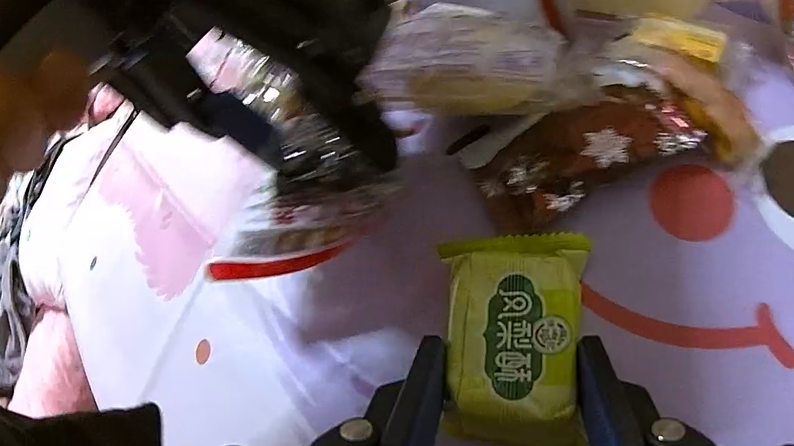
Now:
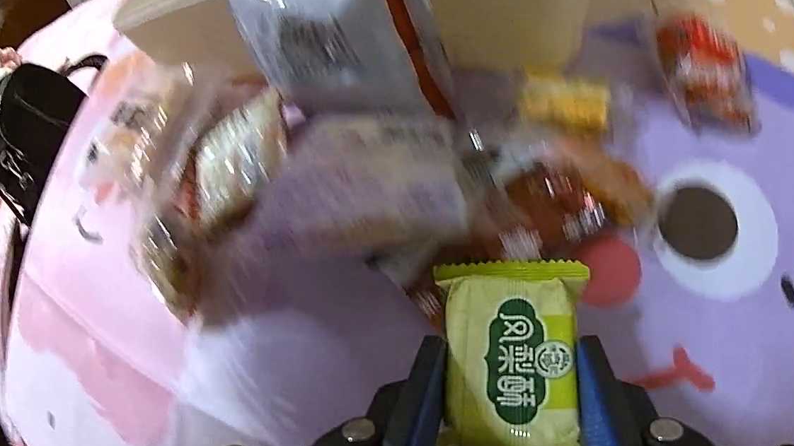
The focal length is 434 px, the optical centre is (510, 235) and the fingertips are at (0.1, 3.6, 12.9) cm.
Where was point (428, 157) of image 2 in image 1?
[529, 35]
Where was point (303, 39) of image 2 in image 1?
out of view
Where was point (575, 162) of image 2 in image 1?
[680, 79]
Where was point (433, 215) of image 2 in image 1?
[520, 73]
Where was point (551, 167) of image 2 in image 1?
[654, 82]
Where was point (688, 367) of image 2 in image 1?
[771, 333]
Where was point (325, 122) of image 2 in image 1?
[440, 7]
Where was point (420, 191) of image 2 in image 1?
[514, 54]
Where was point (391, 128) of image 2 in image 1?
[501, 18]
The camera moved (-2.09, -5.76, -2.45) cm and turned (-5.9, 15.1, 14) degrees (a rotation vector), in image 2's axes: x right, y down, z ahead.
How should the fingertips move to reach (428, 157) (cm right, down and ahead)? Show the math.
Same point in image 1: (529, 35)
Lens distortion: too large to triangulate
Estimated depth ≈ 16.9 cm
Right of the camera = (x - centre x) × depth / focal length = (428 - 510) × 16.9 / 434 = -3.2 cm
Down from the camera = (y - centre y) × depth / focal length = (157 - 235) × 16.9 / 434 = -3.0 cm
From the fingertips = (right, down, depth) - fingertips = (-3.2, -3.0, 16.9) - (0.1, 3.6, 12.9) = (-3.3, -6.6, 4.0) cm
Between the fingers? no
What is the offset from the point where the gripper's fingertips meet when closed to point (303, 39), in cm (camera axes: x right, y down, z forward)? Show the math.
Same point in image 1: out of view, so can't triangulate
Estimated depth ≈ 16.3 cm
Right of the camera ≈ -9.3 cm
Down from the camera ≈ -8.7 cm
From the fingertips = (right, down, depth) - fingertips = (-9.3, -8.7, 16.3) - (0.1, 3.6, 12.9) = (-9.4, -12.3, 3.4) cm
Between the fingers? no
